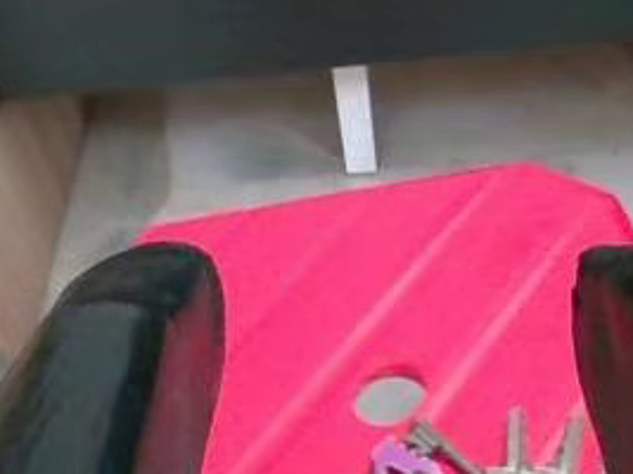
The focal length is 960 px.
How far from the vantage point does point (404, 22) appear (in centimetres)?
92.1

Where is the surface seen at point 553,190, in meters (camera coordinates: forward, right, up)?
(0.470, 0.117, 0.022)

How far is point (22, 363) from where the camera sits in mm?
70

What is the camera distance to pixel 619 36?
93.2cm

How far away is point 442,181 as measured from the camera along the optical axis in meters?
0.487

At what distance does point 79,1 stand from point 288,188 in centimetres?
36.3

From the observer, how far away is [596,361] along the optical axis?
0.310 feet

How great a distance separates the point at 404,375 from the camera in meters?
0.402

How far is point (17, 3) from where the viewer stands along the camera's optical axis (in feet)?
2.944

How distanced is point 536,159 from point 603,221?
27.98 inches

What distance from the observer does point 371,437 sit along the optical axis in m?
0.377

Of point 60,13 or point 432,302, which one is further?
point 60,13

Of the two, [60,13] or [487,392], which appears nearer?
[487,392]

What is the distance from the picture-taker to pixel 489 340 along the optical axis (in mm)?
406

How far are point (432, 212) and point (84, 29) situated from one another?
1.821ft

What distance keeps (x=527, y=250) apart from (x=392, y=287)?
0.066 metres

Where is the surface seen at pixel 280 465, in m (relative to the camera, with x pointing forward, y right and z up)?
(0.374, -0.014, -0.091)

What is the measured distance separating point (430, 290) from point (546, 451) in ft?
0.333

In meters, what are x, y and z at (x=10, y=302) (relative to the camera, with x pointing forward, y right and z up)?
(0.981, -0.310, -0.067)

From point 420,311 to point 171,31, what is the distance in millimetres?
576
